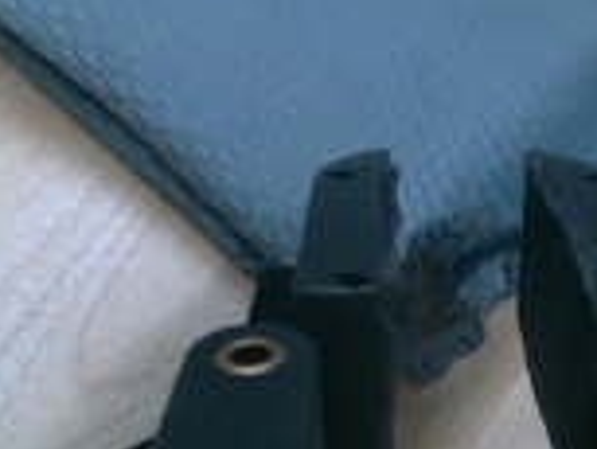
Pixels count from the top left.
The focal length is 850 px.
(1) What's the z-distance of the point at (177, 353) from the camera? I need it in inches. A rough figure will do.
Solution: Depth: 5 in.
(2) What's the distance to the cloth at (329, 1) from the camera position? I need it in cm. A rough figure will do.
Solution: Depth: 16 cm.
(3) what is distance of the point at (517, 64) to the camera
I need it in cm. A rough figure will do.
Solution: It's about 15 cm away.
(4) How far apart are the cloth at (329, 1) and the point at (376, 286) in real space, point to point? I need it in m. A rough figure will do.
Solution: About 0.09 m, straight-line.
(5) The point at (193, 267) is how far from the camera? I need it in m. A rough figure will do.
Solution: Close to 0.13 m.
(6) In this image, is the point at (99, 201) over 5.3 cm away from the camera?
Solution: Yep.
